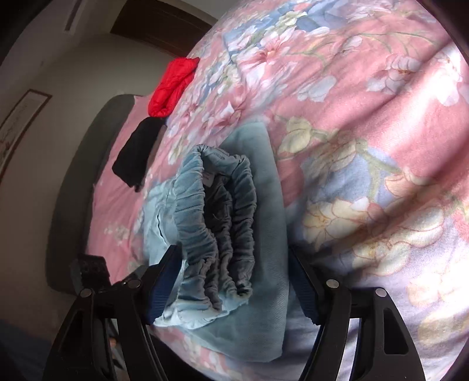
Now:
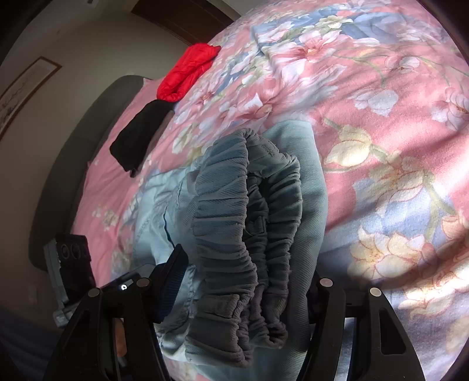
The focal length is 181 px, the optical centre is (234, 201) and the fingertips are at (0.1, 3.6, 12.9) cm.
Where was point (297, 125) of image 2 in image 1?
[250, 127]
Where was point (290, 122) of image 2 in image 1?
[245, 126]
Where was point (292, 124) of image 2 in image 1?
[246, 127]
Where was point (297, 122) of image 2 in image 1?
[252, 124]
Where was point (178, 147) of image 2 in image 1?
[173, 159]
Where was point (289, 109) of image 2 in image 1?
[252, 112]
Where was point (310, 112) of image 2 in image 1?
[265, 112]
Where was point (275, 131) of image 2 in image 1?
[234, 136]
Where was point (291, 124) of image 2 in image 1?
[245, 128]
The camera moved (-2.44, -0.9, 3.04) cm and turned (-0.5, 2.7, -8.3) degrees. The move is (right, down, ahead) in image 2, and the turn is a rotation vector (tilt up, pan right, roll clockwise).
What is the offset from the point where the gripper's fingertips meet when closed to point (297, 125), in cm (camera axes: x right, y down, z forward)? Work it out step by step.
In image 1: (250, 127)
Lens distortion: too large to triangulate
Depth ≈ 10.9 cm
Right of the camera ≈ 4.2 cm
Down from the camera ≈ -5.1 cm
Offset = (right, down, depth) - fingertips = (4.2, -5.1, 10.9) - (0.1, 3.6, 12.9) = (4.1, -8.7, -2.0) cm
Would closing now pinch that exact spot? no
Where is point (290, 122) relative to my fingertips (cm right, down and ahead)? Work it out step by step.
In image 1: (245, 126)
Lens distortion: too large to triangulate
Depth ≈ 11.3 cm
Right of the camera ≈ 3.9 cm
Down from the camera ≈ -5.4 cm
Offset = (right, down, depth) - fingertips = (3.9, -5.4, 11.3) - (0.1, 3.6, 12.9) = (3.8, -9.0, -1.6) cm
Would closing now pinch that exact spot? no
